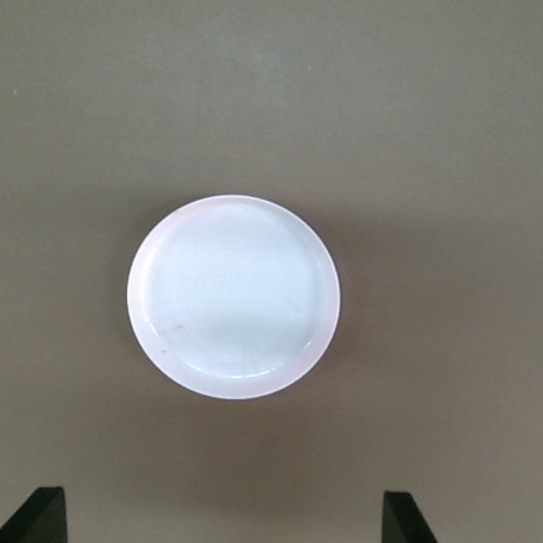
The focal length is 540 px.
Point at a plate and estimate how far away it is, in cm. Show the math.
Location: (235, 298)
Edge pixels: (160, 223), (307, 371)
Apparent span = √((307 − 160)² + (371 − 223)²) = 209 px
True span ≈ 18.3 cm
Distance = focal length × true span / apparent span = 540 × 18.3 / 209 = 47.3 cm
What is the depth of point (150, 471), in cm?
54.0
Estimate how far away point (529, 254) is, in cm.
47.4
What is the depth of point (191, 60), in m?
0.433
